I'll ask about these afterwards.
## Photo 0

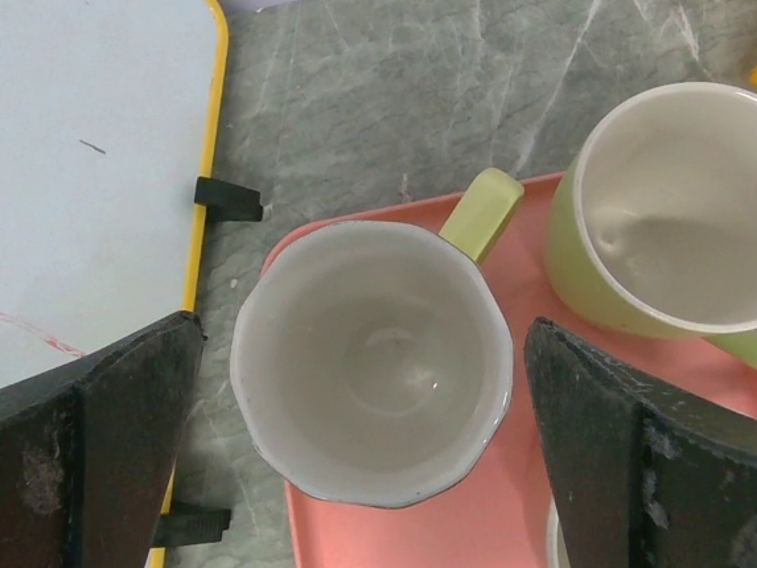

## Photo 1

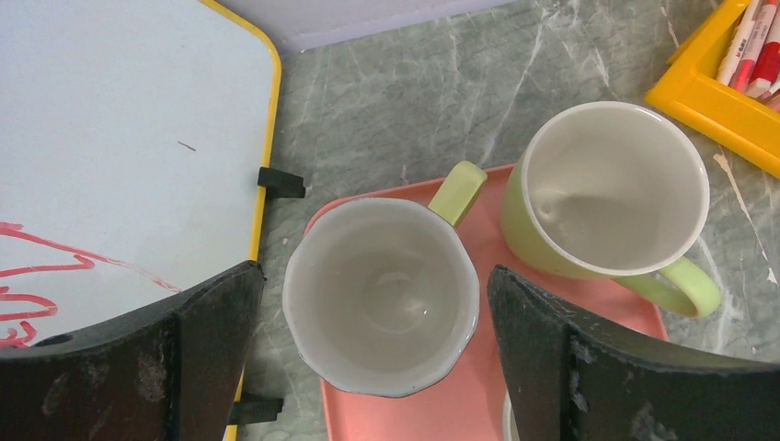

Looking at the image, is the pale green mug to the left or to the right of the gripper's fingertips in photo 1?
Right
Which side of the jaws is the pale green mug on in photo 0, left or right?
Right
